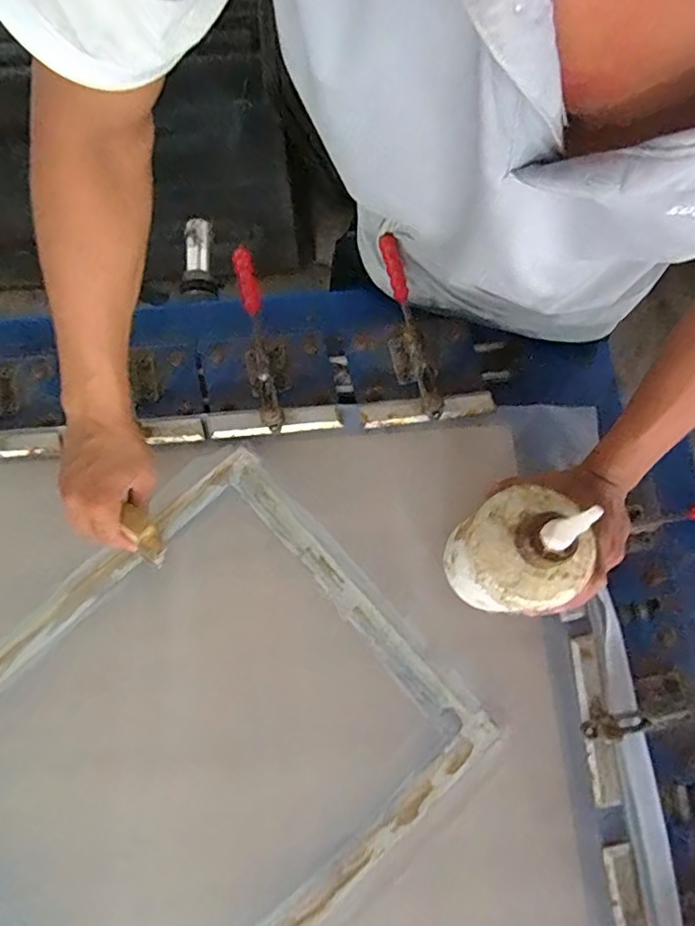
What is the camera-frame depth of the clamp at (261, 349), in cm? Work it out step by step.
Edges: (250, 251), (276, 433)
Actual size across the view ≈ 20.7 cm
Size in the image = √((276 − 250)² + (433 − 251)²) = 184 px
Focal length ≈ 540 px
Depth = focal length × actual size ÷ size in the image = 540 × 20.7 ÷ 184 = 60.8 cm
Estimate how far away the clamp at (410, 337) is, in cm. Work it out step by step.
Edges: (380, 235), (431, 419)
Actual size across the view ≈ 21.4 cm
Size in the image = √((431 − 380)² + (419 − 235)²) = 191 px
Depth = focal length × actual size ÷ size in the image = 540 × 21.4 ÷ 191 = 60.5 cm
